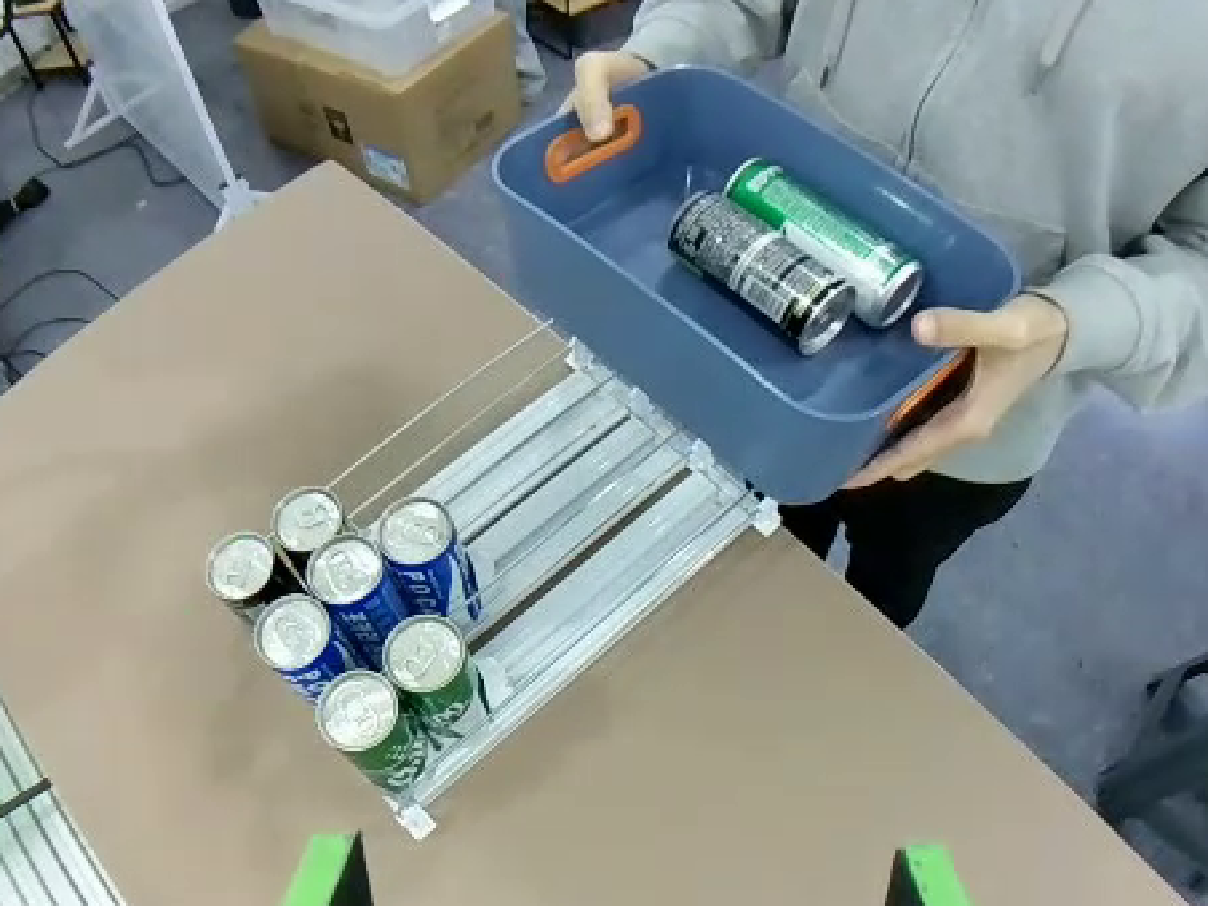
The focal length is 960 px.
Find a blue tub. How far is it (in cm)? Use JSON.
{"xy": [792, 423], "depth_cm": 50.1}
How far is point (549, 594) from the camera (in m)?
0.748
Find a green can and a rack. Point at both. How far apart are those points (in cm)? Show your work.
Green can: pixel (364, 725), depth ≈ 56.7 cm
Rack: pixel (591, 506), depth ≈ 77.9 cm
Gap in the image plane ≈ 20.2 cm
Depth gap = 77.9 - 56.7 = 21.2 cm
Total distance = √(gap in the image plane² + depth gap²) = √(20.2² + 21.2²) = 29.3 cm
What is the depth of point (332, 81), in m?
1.875
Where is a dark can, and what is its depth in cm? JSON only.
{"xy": [733, 249], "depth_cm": 58.4}
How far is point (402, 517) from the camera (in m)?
0.630
